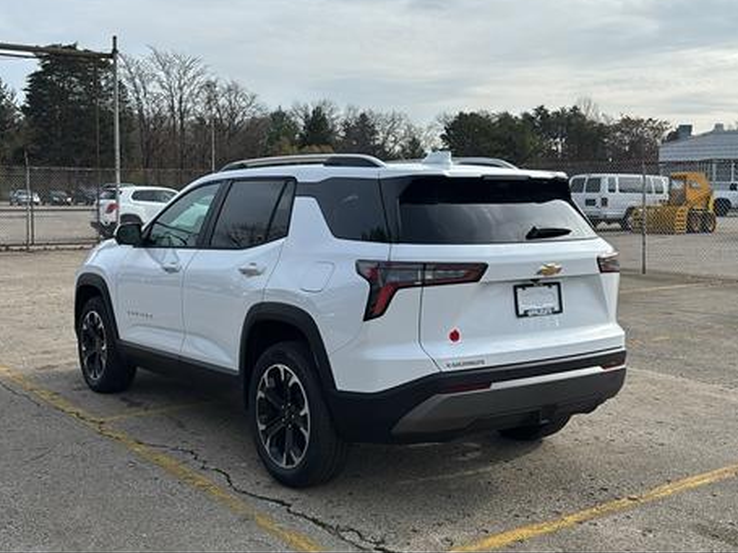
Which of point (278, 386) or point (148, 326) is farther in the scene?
point (148, 326)

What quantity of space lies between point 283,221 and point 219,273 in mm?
611

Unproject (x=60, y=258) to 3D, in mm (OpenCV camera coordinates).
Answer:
(-7521, -434, 20056)

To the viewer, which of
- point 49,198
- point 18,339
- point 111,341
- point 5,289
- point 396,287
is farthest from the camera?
point 49,198

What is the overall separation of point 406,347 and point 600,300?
53.4 inches

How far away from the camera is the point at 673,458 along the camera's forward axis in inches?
212

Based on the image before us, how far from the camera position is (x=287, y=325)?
4.64 m

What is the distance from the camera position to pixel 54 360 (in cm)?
811

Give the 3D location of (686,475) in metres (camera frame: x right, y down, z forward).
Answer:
(1.87, 1.18, 5.03)

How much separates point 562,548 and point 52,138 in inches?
2567

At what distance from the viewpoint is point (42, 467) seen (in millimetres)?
4964

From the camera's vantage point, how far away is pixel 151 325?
5.99 meters

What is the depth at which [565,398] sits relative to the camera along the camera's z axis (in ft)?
14.8

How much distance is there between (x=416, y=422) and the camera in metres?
4.09

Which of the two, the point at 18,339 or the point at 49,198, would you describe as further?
the point at 49,198

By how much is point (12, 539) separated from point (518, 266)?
2818mm

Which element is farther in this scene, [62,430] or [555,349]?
[62,430]

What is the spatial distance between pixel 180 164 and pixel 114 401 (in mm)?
67402

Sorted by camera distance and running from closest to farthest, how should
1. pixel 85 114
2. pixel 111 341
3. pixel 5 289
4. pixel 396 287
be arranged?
pixel 396 287 → pixel 111 341 → pixel 5 289 → pixel 85 114

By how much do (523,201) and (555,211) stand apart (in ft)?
0.79

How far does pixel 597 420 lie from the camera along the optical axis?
6226 millimetres

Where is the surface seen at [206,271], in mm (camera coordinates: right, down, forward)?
(-1046, -31, 5340)

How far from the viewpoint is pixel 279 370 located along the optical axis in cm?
469
